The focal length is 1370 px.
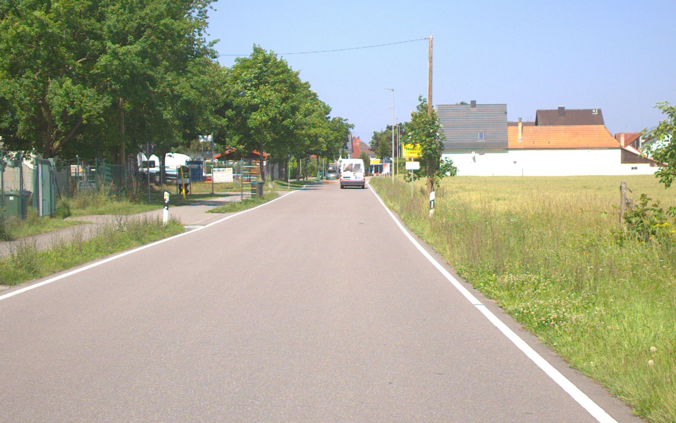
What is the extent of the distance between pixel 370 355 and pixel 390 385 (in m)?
1.54

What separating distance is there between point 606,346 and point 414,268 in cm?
1085

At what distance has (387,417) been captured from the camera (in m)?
8.74

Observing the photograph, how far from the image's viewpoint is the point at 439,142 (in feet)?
199

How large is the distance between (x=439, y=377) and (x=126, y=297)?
724 centimetres

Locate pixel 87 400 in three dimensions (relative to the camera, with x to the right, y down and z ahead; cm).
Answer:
(-168, 126, 923)

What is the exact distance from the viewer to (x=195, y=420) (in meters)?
8.54

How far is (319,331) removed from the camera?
1351 centimetres

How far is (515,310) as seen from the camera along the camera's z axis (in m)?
15.8

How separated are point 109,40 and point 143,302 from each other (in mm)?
43668

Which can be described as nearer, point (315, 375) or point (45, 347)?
point (315, 375)

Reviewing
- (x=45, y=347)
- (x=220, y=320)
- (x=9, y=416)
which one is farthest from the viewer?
(x=220, y=320)

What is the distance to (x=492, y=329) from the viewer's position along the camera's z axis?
1395 centimetres

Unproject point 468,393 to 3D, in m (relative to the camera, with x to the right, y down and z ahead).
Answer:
(0.92, 1.27, 9.74)

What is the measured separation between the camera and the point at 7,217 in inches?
1256

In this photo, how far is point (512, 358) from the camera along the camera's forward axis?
1168 centimetres

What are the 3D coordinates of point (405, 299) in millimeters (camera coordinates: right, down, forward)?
(828, 1078, 16906)

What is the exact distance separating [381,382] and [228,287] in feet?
27.1

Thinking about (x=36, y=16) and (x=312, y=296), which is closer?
(x=312, y=296)

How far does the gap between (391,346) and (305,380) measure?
2153mm

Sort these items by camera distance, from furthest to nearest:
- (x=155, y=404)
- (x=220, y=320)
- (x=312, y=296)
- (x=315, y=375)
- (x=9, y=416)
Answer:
(x=312, y=296) > (x=220, y=320) > (x=315, y=375) > (x=155, y=404) > (x=9, y=416)

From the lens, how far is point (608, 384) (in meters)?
10.2

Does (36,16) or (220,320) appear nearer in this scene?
(220,320)
